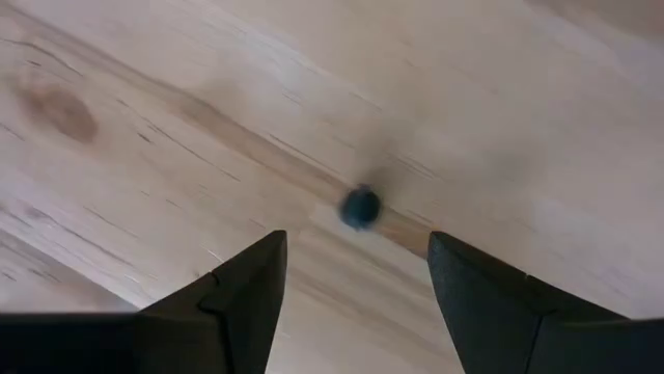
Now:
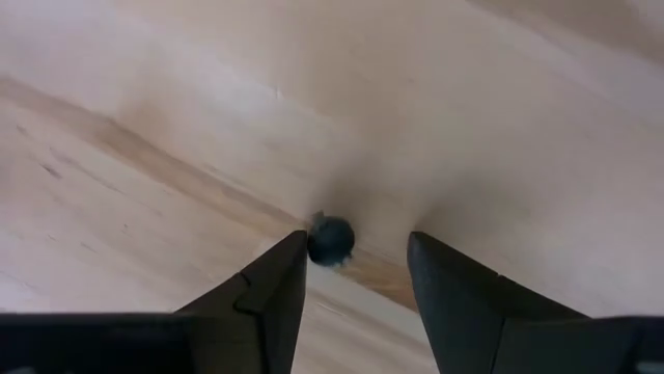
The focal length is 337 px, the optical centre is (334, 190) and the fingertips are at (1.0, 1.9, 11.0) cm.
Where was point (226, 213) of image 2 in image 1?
[286, 177]
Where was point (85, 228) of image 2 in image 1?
[169, 185]
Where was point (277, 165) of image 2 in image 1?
[332, 138]
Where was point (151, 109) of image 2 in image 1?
[230, 88]
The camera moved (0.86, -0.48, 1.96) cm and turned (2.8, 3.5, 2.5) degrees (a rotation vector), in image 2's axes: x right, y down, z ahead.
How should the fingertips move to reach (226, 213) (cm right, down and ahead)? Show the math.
Match in image 1: (286, 177)
Lens distortion: small
With the camera's turn undone = (286, 177) rotated by (-2.8, -3.5, -2.5) degrees = (265, 196)
Shift in x = 265 - 226 = 39 px
Pixels from centre = 265 - 334 = -69 px
Depth = (focal length · move right - pixels from centre · move ahead) / shift = (337 · 0.86 - (-69) · 1.96) / 39 = (289.82 - (-135.24)) / 39 = 425.06 / 39 = 10.9 cm
Right of the camera = (x - centre x) · depth / focal length = (226 - 334) · 10.9 / 337 = -3.5 cm
Down from the camera = (y - centre y) · depth / focal length = (213 - 190) · 10.9 / 337 = 0.7 cm
Offset = (right, down, depth) - fingertips = (-3.5, 0.7, 10.9) - (1.0, 1.9, 11.0) = (-4.5, -1.2, -0.1) cm
Is that point where the fingertips would close? maybe
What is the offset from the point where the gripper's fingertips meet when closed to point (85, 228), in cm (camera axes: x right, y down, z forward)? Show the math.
Match in image 1: (169, 185)
Lens distortion: small
With the camera's turn undone = (169, 185) rotated by (-2.8, -3.5, -2.5) degrees = (143, 209)
Shift in x = 143 - 85 = 58 px
Pixels from centre = 143 - 334 = -191 px
Depth = (focal length · move right - pixels from centre · move ahead) / shift = (337 · 0.86 - (-191) · 1.96) / 58 = (289.82 - (-374.36)) / 58 = 664.18 / 58 = 11.5 cm
Right of the camera = (x - centre x) · depth / focal length = (85 - 334) · 11.5 / 337 = -8.5 cm
Down from the camera = (y - centre y) · depth / focal length = (228 - 190) · 11.5 / 337 = 1.3 cm
Offset = (right, down, depth) - fingertips = (-8.5, 1.3, 11.5) - (1.0, 1.9, 11.0) = (-9.5, -0.6, 0.5) cm
Is that point where the fingertips would close? no
